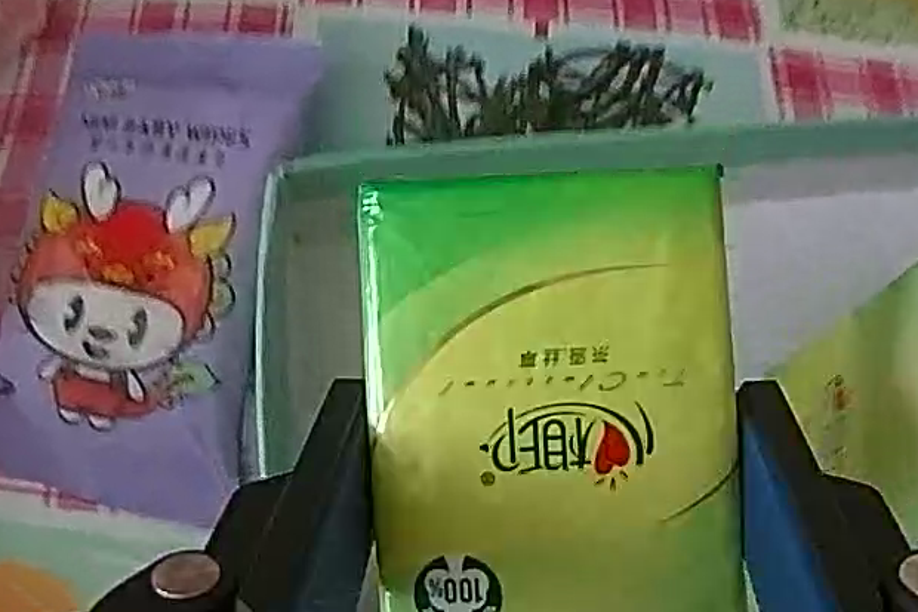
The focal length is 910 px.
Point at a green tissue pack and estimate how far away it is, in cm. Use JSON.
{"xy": [547, 328], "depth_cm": 10.3}
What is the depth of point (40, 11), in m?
0.192
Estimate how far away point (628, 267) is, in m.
0.105
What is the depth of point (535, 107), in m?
0.211
